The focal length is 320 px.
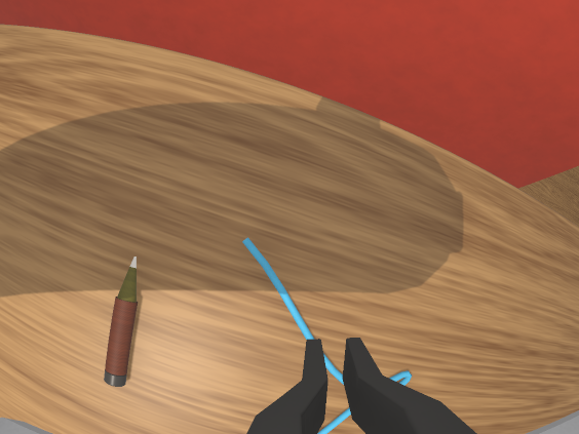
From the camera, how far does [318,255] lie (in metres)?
0.26

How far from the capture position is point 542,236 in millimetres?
304

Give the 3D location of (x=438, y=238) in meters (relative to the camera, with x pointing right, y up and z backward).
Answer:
(0.138, -0.020, -0.276)

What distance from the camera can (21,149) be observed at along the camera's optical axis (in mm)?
224

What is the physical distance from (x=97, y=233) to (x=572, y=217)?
1.75 meters

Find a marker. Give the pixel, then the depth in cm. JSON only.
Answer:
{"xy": [121, 330], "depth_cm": 20.2}

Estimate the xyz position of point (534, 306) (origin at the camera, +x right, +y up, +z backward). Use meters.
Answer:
(0.281, -0.103, -0.286)

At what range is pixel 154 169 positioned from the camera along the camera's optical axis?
0.24m

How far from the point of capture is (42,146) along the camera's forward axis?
0.23 m

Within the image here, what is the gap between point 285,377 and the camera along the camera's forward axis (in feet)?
0.76

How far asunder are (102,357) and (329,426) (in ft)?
0.63

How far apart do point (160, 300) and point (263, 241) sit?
0.09m

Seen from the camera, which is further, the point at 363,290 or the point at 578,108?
the point at 578,108

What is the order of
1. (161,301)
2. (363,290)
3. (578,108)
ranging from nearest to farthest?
(161,301)
(363,290)
(578,108)

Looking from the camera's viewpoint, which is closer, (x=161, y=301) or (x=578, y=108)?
(x=161, y=301)

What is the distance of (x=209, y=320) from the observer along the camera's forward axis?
0.759 feet

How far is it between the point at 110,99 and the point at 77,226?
0.12 metres

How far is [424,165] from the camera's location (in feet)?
0.94
